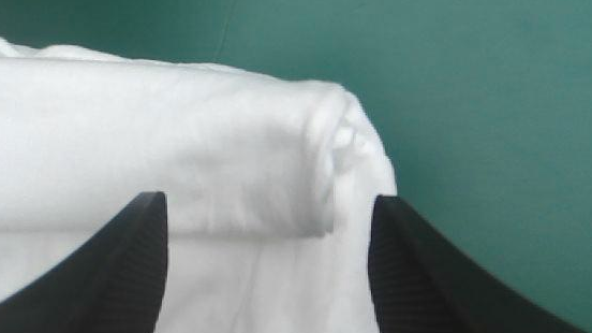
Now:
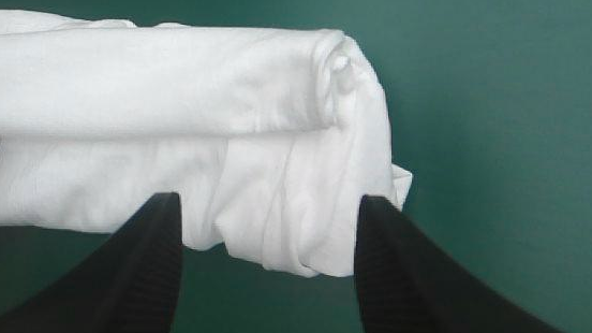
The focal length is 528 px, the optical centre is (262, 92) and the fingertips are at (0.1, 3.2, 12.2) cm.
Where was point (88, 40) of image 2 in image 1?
out of view
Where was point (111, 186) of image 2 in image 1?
out of view
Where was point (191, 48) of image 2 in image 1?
[104, 99]
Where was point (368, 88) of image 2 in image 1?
[373, 166]
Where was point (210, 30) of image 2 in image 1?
[134, 69]
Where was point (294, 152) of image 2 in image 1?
[264, 257]
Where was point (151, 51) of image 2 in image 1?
[41, 98]
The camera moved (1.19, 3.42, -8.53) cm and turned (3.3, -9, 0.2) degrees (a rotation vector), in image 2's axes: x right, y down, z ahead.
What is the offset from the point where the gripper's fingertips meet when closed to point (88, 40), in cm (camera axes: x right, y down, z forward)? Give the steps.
Same point in image 1: out of view, so can't triangulate
Depth ≈ 28.3 cm
Right of the camera = (x − centre x) × depth ÷ focal length = (88 − 262) × 28.3 ÷ 528 = -9.3 cm
Down from the camera = (y − centre y) × depth ÷ focal length = (40 − 92) × 28.3 ÷ 528 = -2.8 cm
From the fingertips = (right, down, depth) − fingertips = (-9.3, -2.8, 28.3) − (0.1, 3.2, 12.2) = (-9.4, -6.0, 16.1) cm
If I closed now, would that point be between the fingertips? no
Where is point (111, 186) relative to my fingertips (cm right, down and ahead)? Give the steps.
Same point in image 1: out of view, so can't triangulate
Depth ≈ 29.5 cm
Right of the camera = (x − centre x) × depth ÷ focal length = (111 − 262) × 29.5 ÷ 528 = -8.4 cm
Down from the camera = (y − centre y) × depth ÷ focal length = (186 − 92) × 29.5 ÷ 528 = 5.3 cm
From the fingertips = (right, down, depth) − fingertips = (-8.4, 5.3, 29.5) − (0.1, 3.2, 12.2) = (-8.5, 2.1, 17.3) cm
If I closed now, would that point be between the fingertips? no
